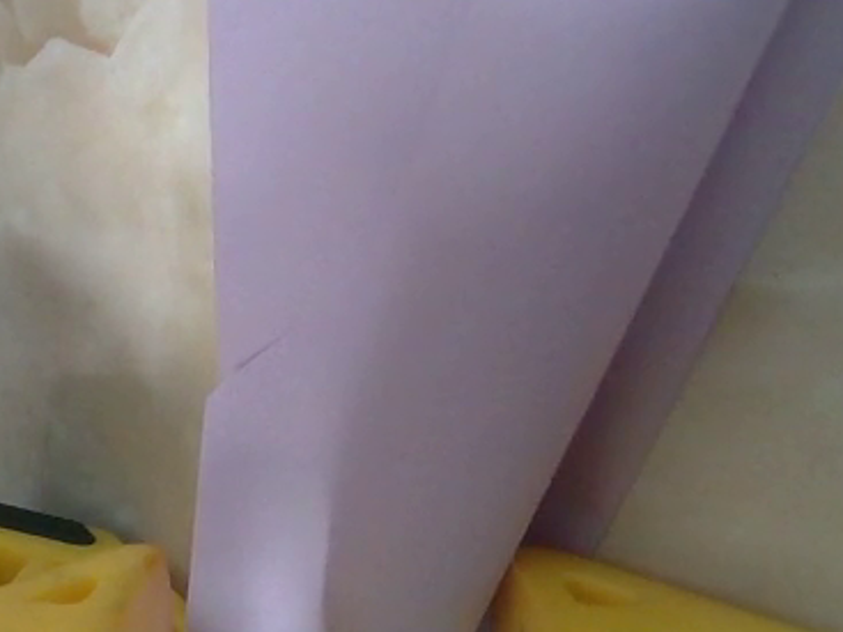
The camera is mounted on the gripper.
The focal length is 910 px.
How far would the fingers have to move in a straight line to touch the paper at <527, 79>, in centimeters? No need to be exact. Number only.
6
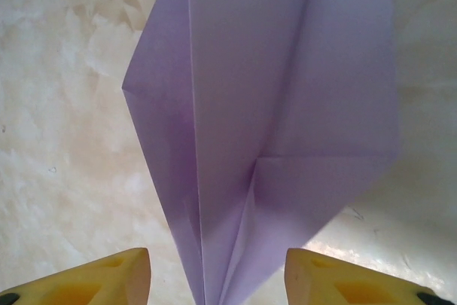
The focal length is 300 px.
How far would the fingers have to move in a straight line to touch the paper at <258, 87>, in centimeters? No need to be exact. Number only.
6
